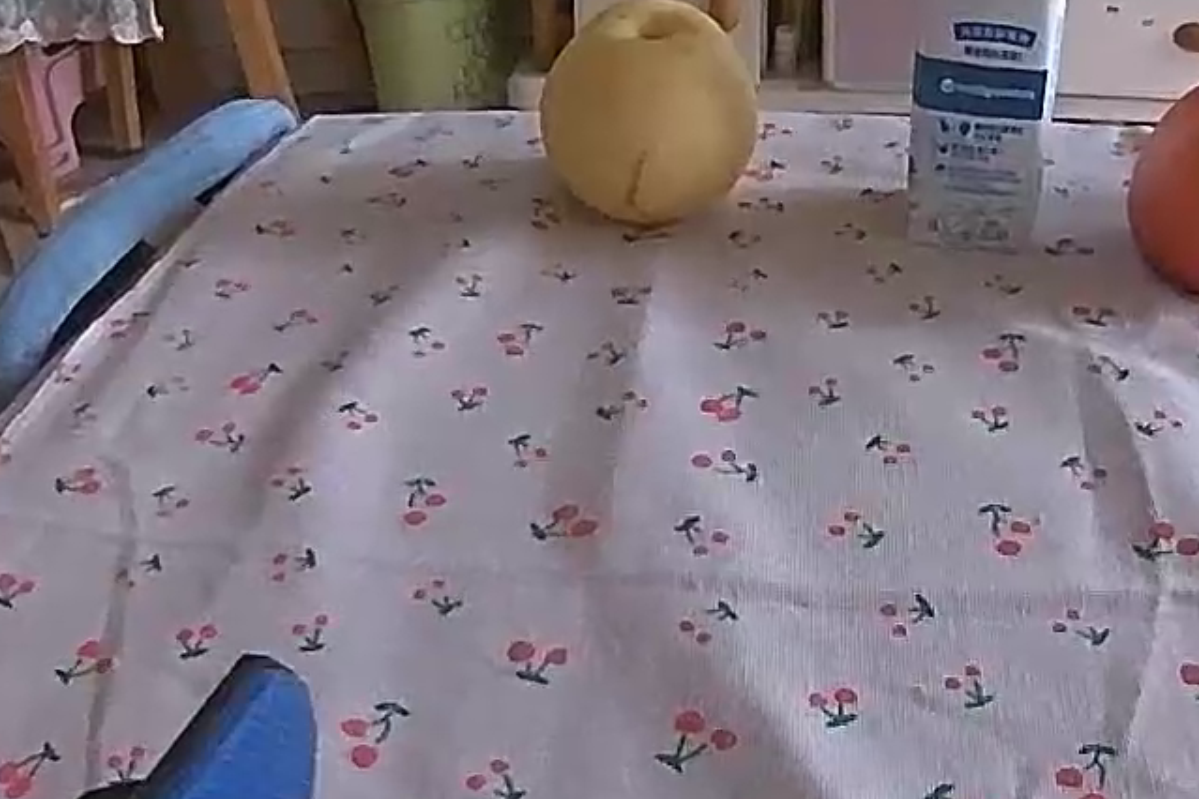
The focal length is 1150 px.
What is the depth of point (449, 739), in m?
0.227
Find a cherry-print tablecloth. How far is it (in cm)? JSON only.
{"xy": [792, 616], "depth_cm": 25.8}
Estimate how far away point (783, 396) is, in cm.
32.9
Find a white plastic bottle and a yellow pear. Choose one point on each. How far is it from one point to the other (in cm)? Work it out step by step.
White plastic bottle: pixel (984, 53), depth ≈ 36.2 cm
Yellow pear: pixel (646, 109), depth ≈ 38.4 cm
Gap across the image ≈ 11.2 cm
Depth gap = 38.4 − 36.2 = 2.2 cm
Straight-line distance = √(gap across the image² + depth gap²) = √(11.2² + 2.2²) = 11.4 cm
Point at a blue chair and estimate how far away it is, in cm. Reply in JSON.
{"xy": [117, 259], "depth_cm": 39.3}
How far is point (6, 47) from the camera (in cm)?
119.1
